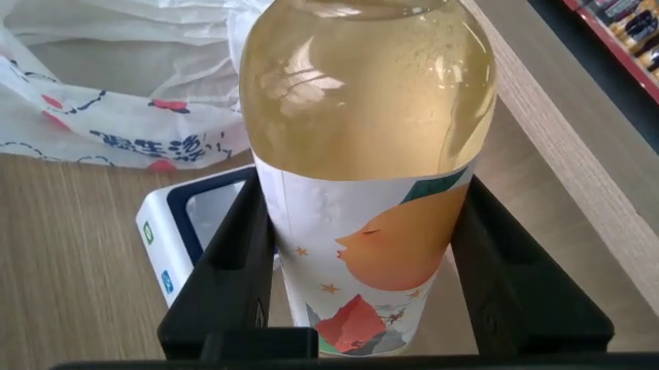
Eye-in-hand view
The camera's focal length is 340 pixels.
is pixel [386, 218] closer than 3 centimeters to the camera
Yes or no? no
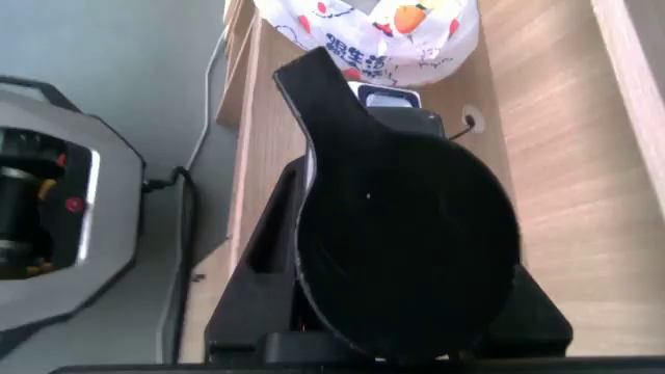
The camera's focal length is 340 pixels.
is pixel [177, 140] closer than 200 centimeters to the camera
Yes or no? yes
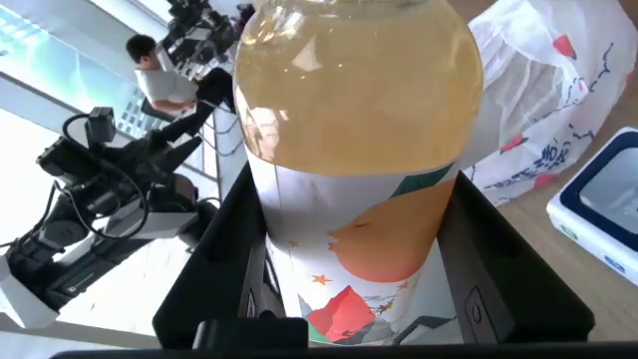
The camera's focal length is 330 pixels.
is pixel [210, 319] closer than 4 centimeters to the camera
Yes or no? no
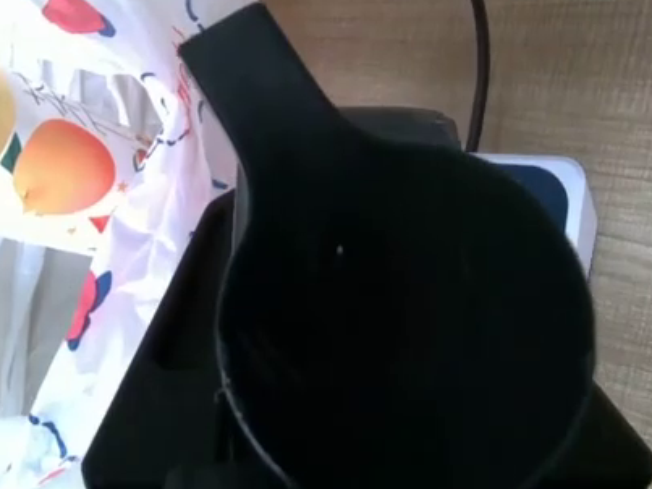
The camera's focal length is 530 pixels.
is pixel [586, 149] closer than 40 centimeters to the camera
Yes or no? yes
